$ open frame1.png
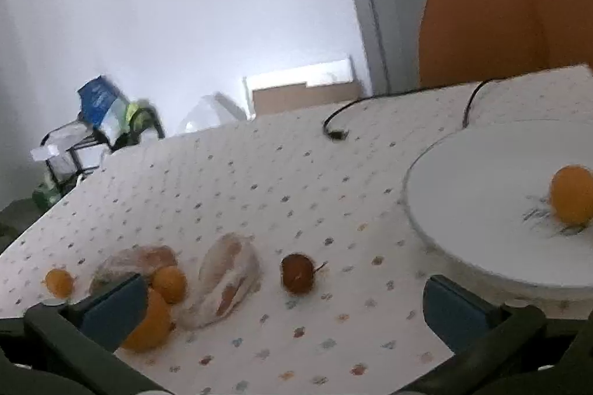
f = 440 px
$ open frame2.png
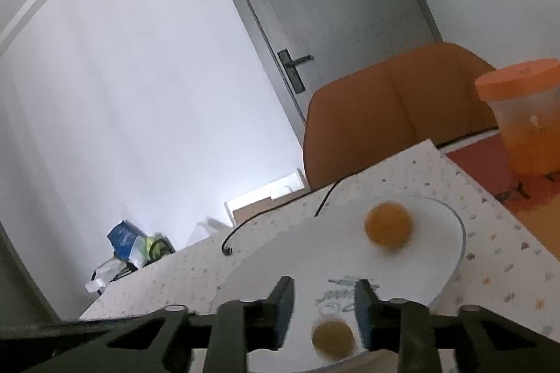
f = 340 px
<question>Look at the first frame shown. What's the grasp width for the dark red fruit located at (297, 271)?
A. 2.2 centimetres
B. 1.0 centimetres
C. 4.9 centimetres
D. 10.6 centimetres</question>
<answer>A</answer>
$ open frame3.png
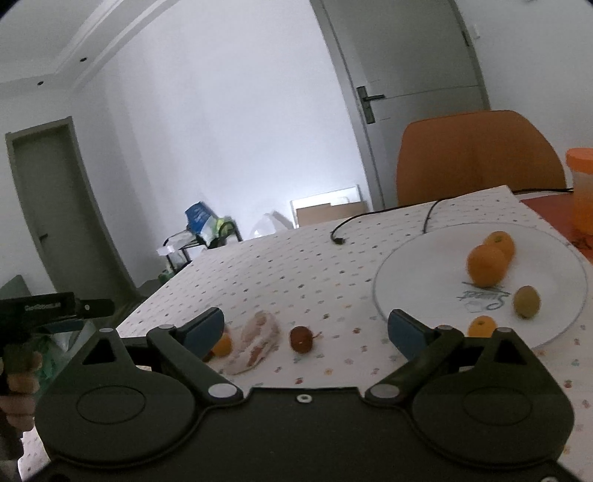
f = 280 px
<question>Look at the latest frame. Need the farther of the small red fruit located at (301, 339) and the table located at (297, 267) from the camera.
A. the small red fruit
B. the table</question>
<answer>B</answer>
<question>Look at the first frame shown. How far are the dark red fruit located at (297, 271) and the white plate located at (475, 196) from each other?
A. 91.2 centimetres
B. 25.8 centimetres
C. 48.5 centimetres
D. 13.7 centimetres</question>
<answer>D</answer>
